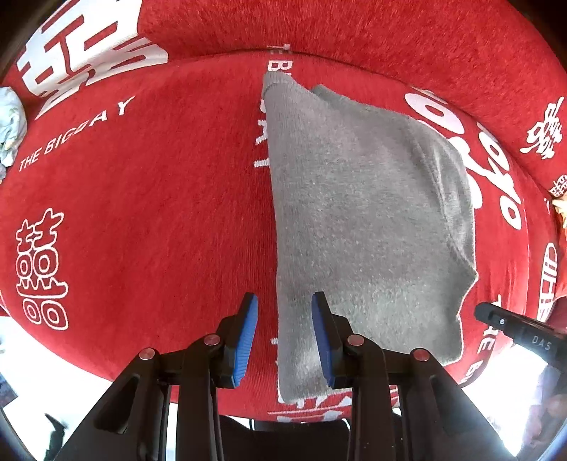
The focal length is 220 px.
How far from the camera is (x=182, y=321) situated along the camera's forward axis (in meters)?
0.17

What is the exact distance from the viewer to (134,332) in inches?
6.59

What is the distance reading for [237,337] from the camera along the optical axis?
79 millimetres

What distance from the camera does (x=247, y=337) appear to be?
87mm

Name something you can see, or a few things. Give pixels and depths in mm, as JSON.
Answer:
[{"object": "red cover", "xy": [142, 199], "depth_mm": 176}, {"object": "grey fleece garment", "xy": [361, 220], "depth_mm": 136}]

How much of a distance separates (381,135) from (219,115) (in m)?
0.16

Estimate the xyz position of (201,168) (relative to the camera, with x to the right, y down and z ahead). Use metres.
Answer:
(-0.079, -0.067, 0.184)

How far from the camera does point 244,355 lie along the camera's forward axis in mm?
79

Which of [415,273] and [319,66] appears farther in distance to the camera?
[319,66]

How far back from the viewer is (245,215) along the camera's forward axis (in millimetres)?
182

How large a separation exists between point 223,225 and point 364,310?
0.13 meters

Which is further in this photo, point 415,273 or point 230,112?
point 230,112

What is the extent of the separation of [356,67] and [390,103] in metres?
0.07

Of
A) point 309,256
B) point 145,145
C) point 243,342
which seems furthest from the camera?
point 145,145

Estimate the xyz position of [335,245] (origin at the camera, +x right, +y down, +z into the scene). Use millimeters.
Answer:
(31, 3, 131)

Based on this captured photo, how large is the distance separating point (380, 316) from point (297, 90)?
0.611 ft

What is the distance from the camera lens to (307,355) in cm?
13.3

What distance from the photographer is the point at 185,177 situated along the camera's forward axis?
18.2 cm
